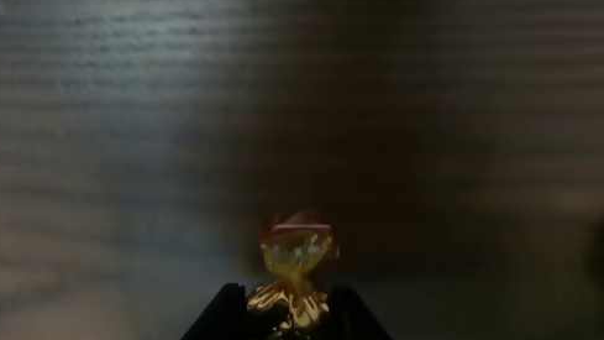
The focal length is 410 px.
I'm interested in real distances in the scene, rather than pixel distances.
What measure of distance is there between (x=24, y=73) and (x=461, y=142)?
0.350 ft

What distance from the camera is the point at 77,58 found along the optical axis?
94 millimetres

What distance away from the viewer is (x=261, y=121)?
9.7 cm

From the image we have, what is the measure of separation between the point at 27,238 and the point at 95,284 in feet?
0.071

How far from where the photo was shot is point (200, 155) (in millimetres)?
100

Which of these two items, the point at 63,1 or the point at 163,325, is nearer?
the point at 63,1

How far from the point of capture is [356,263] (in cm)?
10.7

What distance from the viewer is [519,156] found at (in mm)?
99

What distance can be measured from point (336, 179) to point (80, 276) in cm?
7.3

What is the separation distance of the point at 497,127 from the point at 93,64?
97mm

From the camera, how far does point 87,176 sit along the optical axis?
0.334ft

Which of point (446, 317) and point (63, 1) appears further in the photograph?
point (446, 317)

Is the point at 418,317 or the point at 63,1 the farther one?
the point at 418,317

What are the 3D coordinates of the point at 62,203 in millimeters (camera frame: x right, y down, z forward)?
(-62, 9, 103)

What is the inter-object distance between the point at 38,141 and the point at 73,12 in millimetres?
33

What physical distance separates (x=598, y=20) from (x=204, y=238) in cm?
10.6

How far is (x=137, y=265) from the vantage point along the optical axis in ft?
0.352

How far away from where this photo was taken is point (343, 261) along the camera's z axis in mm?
107

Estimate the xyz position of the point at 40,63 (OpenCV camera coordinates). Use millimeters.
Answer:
(-62, -25, 94)

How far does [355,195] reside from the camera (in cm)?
10.2

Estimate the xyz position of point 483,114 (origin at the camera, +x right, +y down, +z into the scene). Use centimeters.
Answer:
(4.3, -1.3, 9.6)
